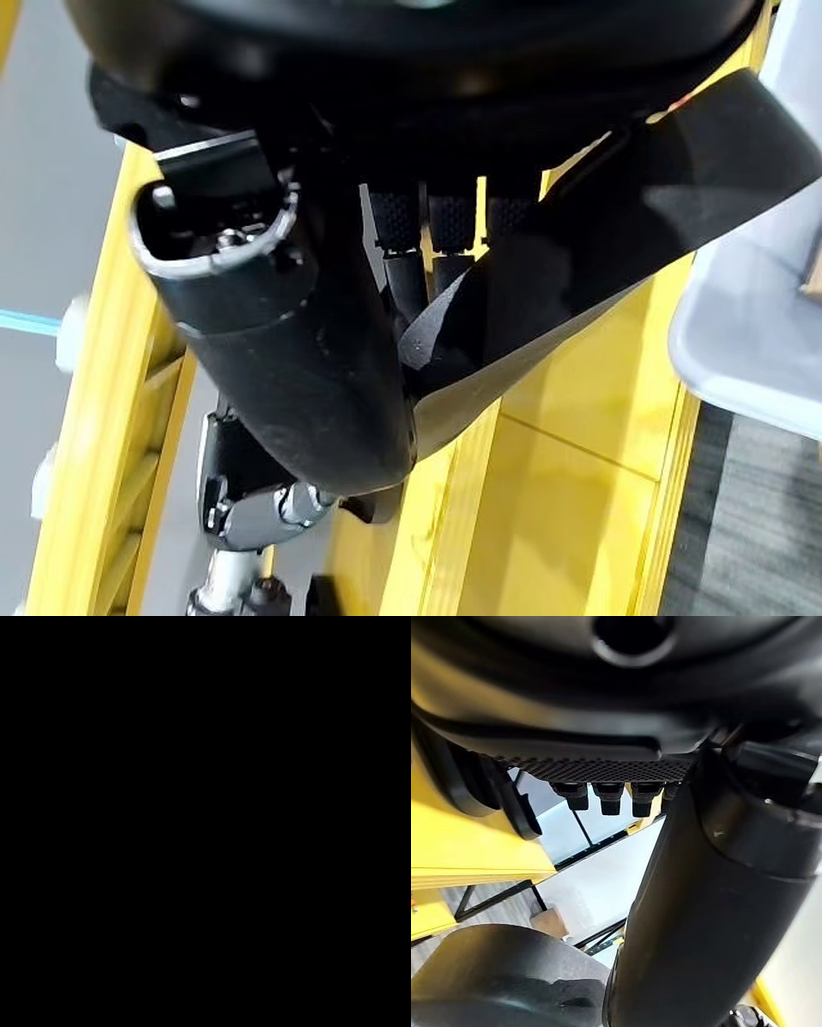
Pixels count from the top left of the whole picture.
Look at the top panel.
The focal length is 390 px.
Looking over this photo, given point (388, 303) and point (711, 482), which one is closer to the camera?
point (388, 303)

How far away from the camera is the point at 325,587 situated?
2.570ft

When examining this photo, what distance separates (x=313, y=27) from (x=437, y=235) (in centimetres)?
9.3

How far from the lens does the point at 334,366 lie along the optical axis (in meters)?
0.071

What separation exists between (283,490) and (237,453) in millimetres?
61

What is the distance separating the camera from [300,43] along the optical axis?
44 millimetres

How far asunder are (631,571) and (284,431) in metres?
0.732

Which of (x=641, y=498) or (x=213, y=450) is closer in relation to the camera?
(x=213, y=450)

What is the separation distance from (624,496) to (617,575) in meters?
0.121

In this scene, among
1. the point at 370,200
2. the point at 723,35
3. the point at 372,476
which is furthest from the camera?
the point at 370,200

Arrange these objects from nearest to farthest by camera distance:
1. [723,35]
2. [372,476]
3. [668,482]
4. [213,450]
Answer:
1. [723,35]
2. [372,476]
3. [213,450]
4. [668,482]

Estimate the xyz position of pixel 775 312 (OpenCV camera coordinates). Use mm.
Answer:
(359, -9, 372)

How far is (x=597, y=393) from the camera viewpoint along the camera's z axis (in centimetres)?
73.6

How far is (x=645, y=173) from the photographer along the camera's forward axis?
8.0 centimetres

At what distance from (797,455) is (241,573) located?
80.0cm

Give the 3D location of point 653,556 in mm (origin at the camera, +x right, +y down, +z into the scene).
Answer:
(368, 351, 573)

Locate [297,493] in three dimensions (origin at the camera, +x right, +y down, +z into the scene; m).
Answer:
(-0.085, 0.133, 0.298)

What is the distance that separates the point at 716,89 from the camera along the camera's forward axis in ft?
0.252

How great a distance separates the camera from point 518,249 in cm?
9.0

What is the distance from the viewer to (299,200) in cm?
5.8

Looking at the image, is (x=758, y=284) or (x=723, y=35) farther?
(x=758, y=284)

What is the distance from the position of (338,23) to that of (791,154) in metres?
0.090

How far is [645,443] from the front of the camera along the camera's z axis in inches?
24.88
